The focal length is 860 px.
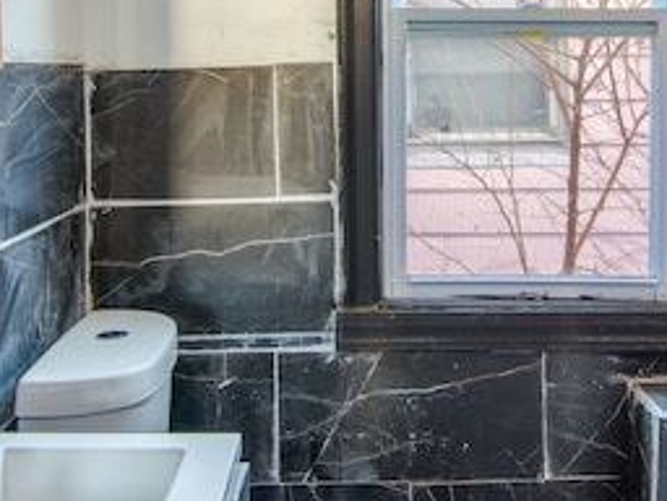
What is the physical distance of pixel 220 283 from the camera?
191 centimetres

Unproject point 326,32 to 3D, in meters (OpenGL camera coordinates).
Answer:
(-0.01, 0.47, -1.82)

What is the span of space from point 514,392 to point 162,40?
1.08 meters

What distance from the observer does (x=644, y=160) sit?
1.94 meters

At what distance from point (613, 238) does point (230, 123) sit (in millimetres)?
909

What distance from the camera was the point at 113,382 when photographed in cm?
148

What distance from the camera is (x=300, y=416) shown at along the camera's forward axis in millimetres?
1928

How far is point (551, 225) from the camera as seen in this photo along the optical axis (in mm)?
1979

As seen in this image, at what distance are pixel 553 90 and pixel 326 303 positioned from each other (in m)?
0.70

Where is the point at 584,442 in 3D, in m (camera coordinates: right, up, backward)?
(0.54, -0.41, -1.92)

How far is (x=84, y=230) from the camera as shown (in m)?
1.89

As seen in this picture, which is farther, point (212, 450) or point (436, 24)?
point (436, 24)

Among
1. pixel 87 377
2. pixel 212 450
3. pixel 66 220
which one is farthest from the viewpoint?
pixel 66 220

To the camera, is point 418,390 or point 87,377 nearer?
point 87,377

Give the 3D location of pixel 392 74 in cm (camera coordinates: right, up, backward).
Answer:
(13, 40, -189)

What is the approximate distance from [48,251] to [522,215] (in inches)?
40.6

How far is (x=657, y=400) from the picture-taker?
1.81m

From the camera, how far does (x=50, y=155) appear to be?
5.48 feet

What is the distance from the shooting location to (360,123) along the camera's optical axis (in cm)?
185

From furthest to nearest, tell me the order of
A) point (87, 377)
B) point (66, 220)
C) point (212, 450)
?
point (66, 220) > point (87, 377) > point (212, 450)

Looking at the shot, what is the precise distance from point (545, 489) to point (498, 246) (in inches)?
20.9

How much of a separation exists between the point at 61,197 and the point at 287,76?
0.53 m

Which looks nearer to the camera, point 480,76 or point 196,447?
point 196,447
